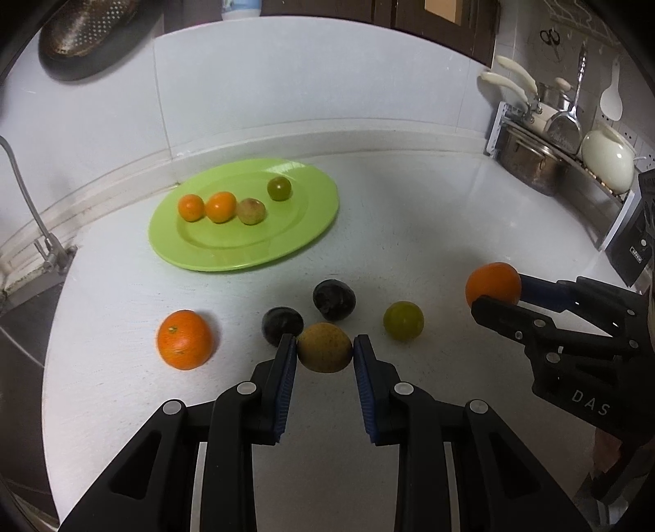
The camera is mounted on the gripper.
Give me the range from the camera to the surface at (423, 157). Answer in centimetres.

42.3 cm.

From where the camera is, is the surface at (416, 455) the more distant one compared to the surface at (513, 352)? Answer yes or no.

No.

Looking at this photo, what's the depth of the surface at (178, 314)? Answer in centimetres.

14.5 cm.

